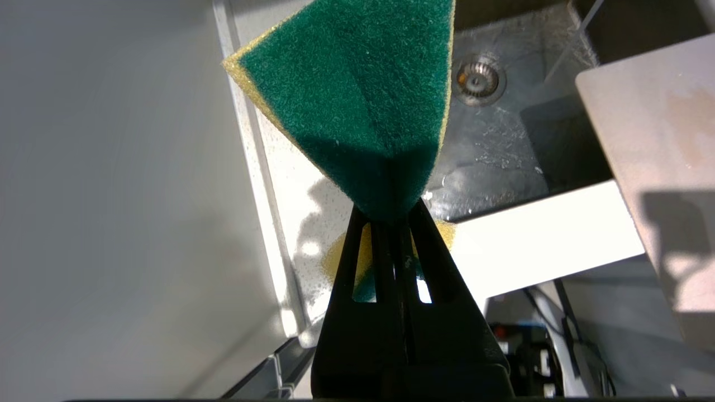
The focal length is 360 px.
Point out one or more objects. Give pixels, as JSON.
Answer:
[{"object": "sponge", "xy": [358, 105]}]

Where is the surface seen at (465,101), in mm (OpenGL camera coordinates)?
(220, 216, -741)

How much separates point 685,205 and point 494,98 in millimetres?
378

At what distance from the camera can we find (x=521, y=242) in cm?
47.1

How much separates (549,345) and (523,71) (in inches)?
32.56

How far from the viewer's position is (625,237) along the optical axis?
18.34 inches

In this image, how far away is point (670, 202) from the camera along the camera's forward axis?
1.545 feet

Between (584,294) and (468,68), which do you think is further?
(584,294)

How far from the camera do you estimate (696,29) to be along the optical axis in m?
0.526

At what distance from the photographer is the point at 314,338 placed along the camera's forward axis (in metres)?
0.465

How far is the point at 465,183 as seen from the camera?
71.2 centimetres

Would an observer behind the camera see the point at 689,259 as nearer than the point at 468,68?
Yes

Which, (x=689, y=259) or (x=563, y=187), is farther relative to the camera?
(x=563, y=187)

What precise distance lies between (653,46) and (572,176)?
242 millimetres

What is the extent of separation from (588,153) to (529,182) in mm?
129

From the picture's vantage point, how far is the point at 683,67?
1.664ft

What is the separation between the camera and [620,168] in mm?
480

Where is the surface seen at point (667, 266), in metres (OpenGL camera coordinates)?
(0.394, -0.076, -0.458)
